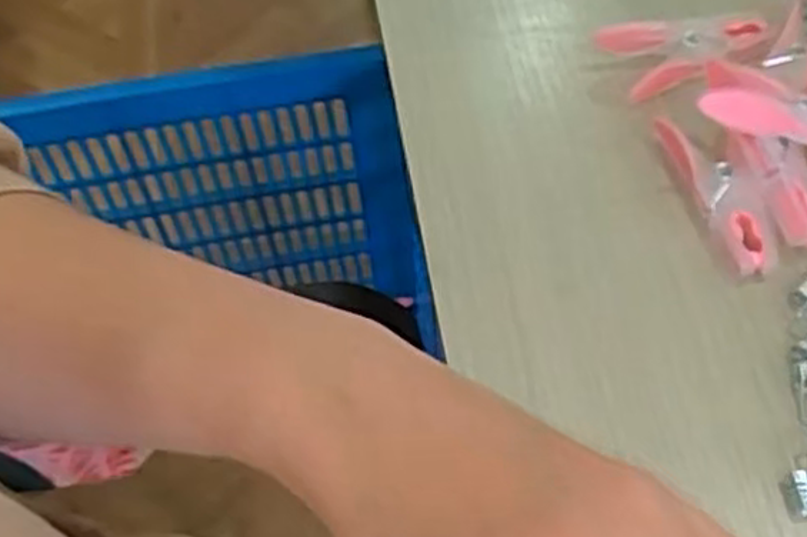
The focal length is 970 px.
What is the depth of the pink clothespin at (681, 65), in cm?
41.8
